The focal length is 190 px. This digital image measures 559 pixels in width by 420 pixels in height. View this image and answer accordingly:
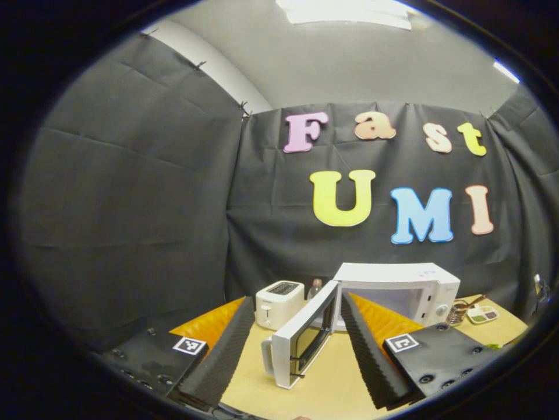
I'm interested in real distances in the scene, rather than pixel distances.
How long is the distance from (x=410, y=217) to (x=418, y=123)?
0.75 meters

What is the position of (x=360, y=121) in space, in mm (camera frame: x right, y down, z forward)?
(514, -671, 1014)

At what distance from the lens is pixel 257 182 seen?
1.12 m

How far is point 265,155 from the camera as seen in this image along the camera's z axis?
1.17 metres

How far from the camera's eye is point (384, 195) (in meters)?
0.85

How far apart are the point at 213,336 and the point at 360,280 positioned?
53.5 cm

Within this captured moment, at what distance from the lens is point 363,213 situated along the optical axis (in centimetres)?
87.0

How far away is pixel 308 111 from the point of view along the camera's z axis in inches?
46.66

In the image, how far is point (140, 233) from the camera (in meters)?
0.63

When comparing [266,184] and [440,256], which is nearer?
[440,256]

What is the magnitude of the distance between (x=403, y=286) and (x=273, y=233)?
730 mm

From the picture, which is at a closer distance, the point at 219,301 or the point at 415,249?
the point at 415,249

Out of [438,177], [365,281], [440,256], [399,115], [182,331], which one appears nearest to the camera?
[182,331]

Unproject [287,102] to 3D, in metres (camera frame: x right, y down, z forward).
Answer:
(0.085, -2.034, 2.630)

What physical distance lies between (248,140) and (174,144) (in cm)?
56.9

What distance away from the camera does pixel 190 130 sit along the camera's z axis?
2.926ft

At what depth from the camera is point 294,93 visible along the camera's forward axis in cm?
239.0

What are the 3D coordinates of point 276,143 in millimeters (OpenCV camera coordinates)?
(-28, -503, 1168)

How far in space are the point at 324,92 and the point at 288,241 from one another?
2545mm

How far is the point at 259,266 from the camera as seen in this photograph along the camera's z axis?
1022 mm

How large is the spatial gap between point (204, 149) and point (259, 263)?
81.5 cm

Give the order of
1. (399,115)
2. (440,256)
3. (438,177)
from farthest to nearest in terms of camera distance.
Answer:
(399,115)
(438,177)
(440,256)

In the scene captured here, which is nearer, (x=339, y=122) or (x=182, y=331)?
(x=182, y=331)
